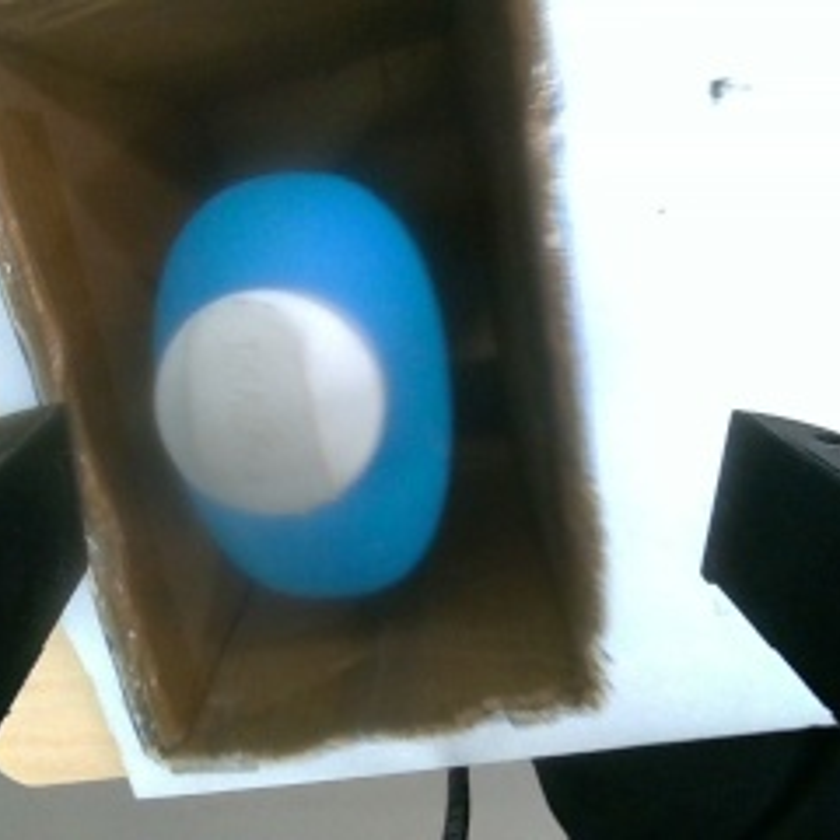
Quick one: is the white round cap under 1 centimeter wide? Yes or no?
No
